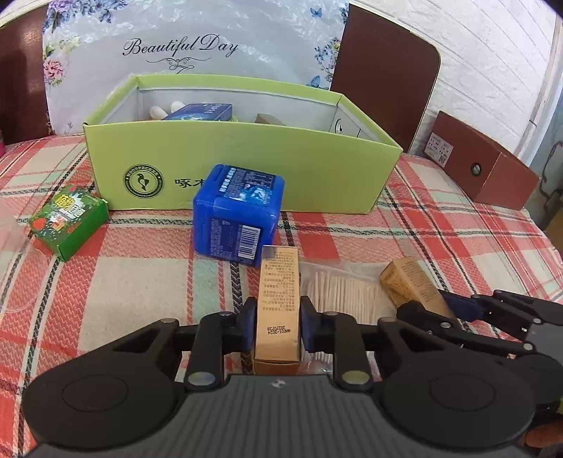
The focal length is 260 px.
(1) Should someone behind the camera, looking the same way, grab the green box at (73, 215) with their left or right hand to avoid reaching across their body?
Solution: left
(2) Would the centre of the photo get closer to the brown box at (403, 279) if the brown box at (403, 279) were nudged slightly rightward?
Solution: no
